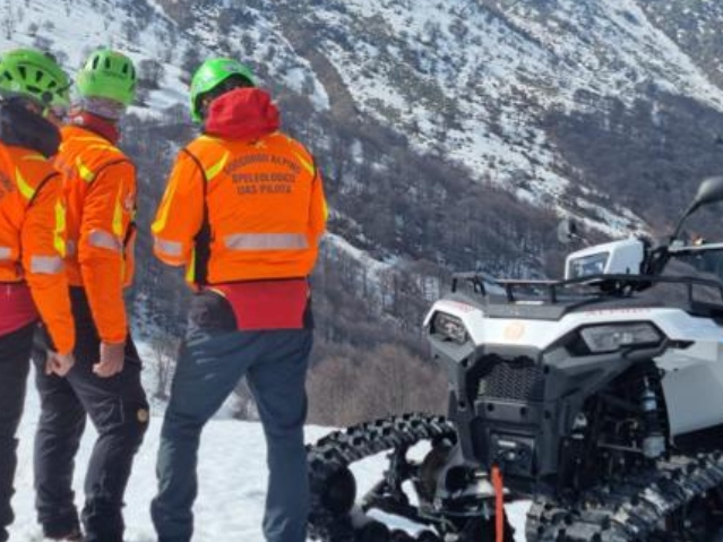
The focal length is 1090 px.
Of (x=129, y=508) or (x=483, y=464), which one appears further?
(x=129, y=508)

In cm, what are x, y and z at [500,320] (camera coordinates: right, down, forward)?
(74, 26, 586)

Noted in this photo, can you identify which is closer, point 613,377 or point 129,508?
point 613,377

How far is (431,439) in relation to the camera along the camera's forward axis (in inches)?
267

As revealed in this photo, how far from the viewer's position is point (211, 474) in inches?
354

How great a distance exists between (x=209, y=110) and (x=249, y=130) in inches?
13.5

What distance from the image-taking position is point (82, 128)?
19.8 ft

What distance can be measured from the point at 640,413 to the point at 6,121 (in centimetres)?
374

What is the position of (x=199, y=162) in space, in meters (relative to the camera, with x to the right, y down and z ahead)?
(-0.86, -0.58, 5.73)

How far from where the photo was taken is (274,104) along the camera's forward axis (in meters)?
5.83

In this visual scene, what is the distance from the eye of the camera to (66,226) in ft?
18.8

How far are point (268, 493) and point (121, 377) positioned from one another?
1030 millimetres

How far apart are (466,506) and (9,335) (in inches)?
108

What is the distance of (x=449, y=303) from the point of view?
6.22 m

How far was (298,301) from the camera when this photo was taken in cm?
583

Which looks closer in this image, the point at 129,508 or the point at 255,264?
the point at 255,264

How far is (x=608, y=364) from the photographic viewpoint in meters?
5.47

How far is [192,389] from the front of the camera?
5616 millimetres

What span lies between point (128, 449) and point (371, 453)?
4.75ft

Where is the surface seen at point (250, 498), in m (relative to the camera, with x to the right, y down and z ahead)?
(-0.84, 1.70, 8.18)

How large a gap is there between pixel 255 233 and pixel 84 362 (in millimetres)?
1227
